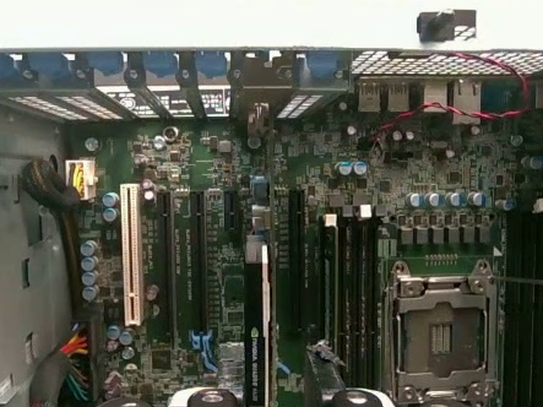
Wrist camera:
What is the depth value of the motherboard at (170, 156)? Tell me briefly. Around 29.7 cm.
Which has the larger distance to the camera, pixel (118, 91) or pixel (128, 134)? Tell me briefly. Looks like pixel (128, 134).
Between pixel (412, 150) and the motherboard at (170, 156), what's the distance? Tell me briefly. About 15.3 cm apart.
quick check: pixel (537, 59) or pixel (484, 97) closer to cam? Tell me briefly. That would be pixel (537, 59).
